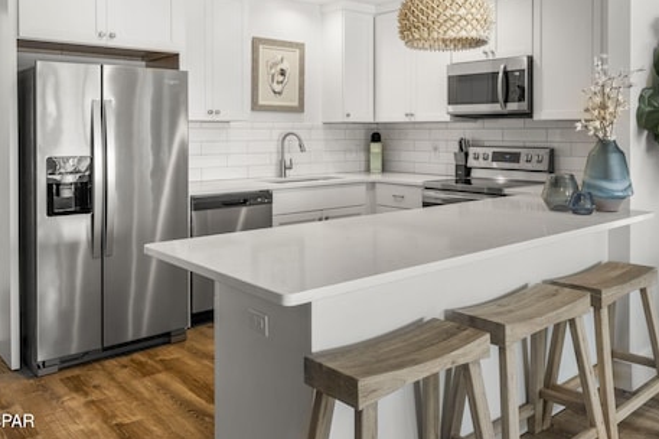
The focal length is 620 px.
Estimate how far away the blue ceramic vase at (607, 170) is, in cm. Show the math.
Endpoints: (606, 138), (606, 211)
Physical size ≈ 33.4 cm
Size in the image = 211 - 138 = 73 px
Distance = focal length * physical size / size in the image = 620 * 33.4 / 73 = 283.7 cm
